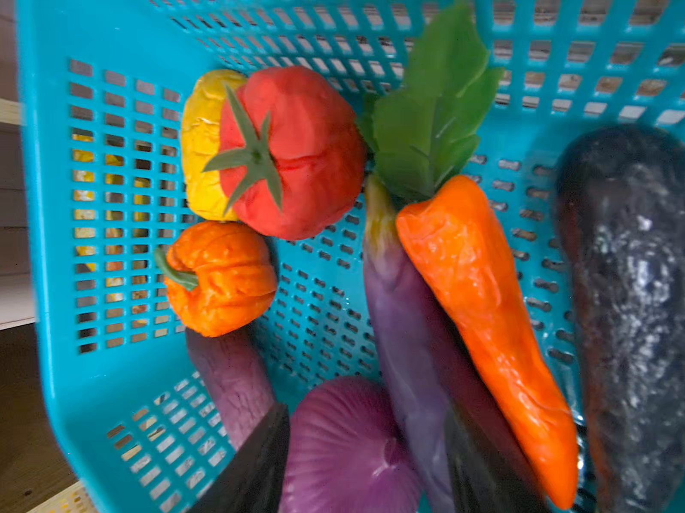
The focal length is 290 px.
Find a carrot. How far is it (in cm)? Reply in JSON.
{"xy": [476, 286], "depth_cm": 11.0}
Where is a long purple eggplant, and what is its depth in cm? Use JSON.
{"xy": [401, 321], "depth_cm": 12.6}
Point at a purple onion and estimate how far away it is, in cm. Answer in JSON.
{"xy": [347, 445], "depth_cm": 12.8}
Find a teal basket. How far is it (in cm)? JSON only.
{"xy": [53, 223], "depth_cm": 16.3}
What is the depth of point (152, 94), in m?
0.176
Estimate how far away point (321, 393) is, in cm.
14.5
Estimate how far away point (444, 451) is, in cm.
10.6
